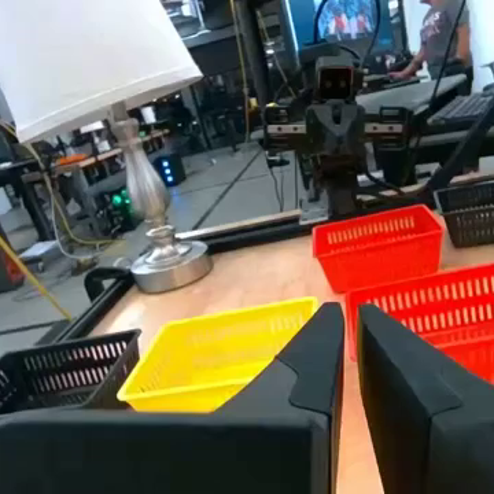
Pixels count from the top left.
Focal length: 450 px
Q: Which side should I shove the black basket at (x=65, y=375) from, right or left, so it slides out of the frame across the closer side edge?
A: Right
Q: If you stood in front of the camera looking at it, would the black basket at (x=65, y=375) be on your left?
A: No
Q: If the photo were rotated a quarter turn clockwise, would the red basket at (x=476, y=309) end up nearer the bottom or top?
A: Bottom
